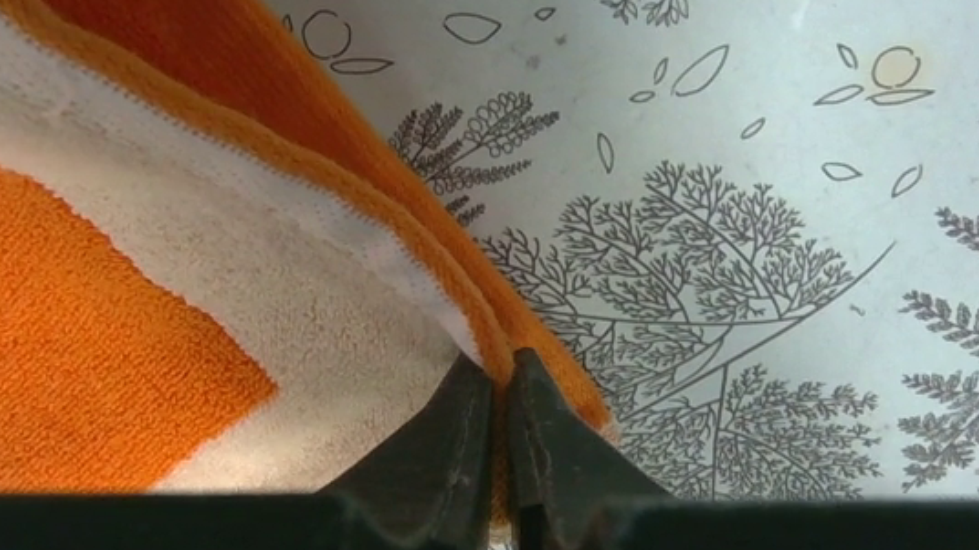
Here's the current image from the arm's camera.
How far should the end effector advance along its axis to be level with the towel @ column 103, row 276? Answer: Around 1.2 cm
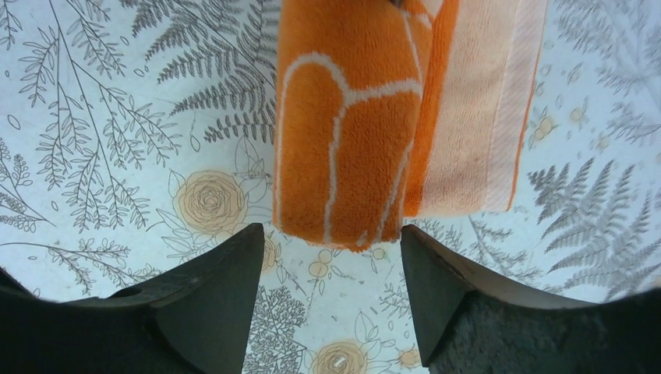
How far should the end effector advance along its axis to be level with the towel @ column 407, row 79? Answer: Around 4.4 cm
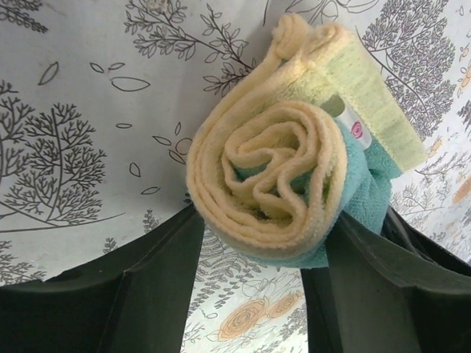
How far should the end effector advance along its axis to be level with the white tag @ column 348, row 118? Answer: Around 2.1 cm
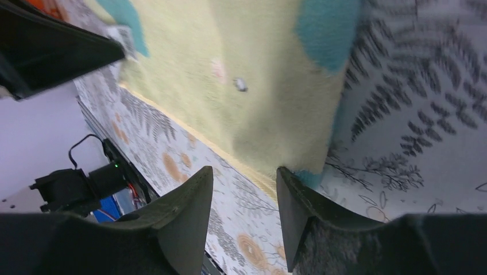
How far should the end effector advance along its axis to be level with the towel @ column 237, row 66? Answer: Around 4.4 cm
